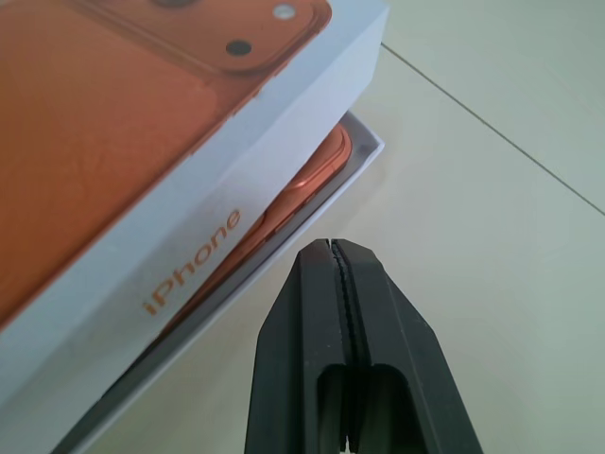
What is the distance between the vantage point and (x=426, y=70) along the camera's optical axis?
0.213 metres

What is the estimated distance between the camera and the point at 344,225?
0.146 metres

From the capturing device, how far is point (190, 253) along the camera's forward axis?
9.0 centimetres

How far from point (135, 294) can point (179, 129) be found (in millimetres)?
39

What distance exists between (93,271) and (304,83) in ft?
0.217

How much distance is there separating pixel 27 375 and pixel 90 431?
2.9cm

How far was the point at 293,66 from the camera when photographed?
0.098 meters

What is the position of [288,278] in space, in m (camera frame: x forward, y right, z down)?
(0.078, -0.002, 0.011)

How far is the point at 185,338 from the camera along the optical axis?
0.097 metres

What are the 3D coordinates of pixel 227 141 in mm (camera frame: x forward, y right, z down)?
(87, -16, -20)

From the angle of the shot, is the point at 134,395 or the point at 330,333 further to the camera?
the point at 134,395

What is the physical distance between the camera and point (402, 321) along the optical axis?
65 mm

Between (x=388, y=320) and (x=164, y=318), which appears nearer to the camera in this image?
(x=388, y=320)

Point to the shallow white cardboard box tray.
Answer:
[364,152]

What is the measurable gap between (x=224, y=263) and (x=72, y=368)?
45 mm

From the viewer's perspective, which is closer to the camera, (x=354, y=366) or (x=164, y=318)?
(x=354, y=366)

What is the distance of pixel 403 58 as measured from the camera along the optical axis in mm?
212

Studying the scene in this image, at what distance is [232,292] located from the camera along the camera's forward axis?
112 mm
